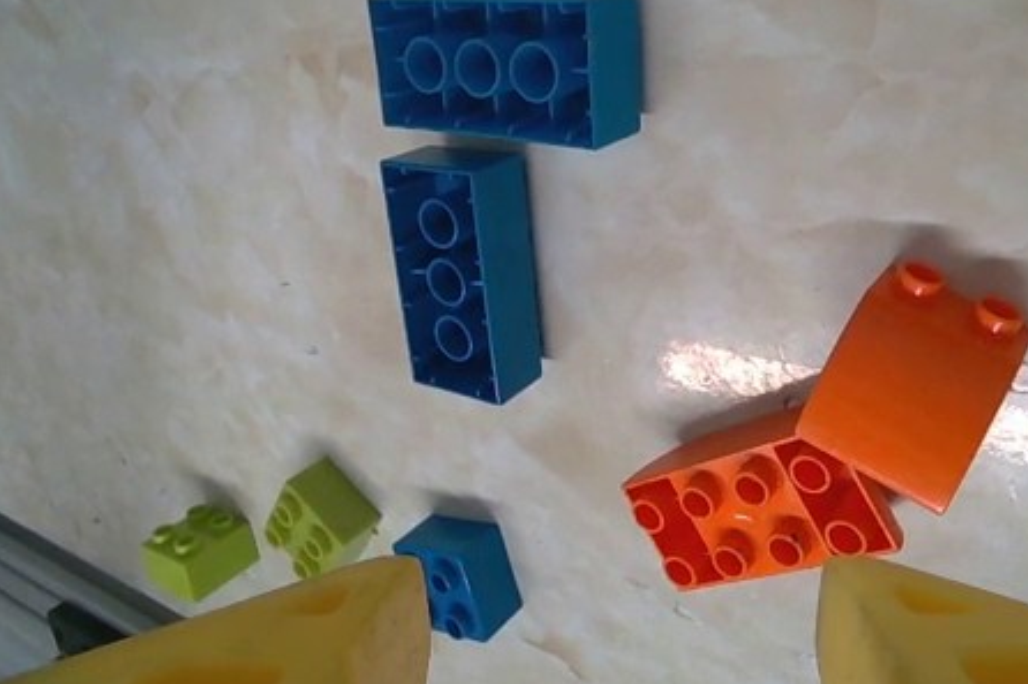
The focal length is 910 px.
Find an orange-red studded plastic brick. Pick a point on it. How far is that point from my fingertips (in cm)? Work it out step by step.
Where the fingertips would meet: at (624, 600), depth ≈ 9.3 cm
Orange-red studded plastic brick: at (923, 365), depth ≈ 17.2 cm
Forward = object depth − fingertip depth = 17.2 − 9.3 = 7.9 cm
Right of the fingertips ≈ 5.7 cm
Down from the fingertips ≈ -1.5 cm
Distance = √(forward² + right² + down²) = √(7.9² + 5.7² + (-1.5)²) = 9.9 cm
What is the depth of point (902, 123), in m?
0.181
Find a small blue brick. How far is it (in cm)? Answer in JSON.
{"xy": [522, 65], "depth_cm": 20.0}
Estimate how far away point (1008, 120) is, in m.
0.170
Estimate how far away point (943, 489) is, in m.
0.168
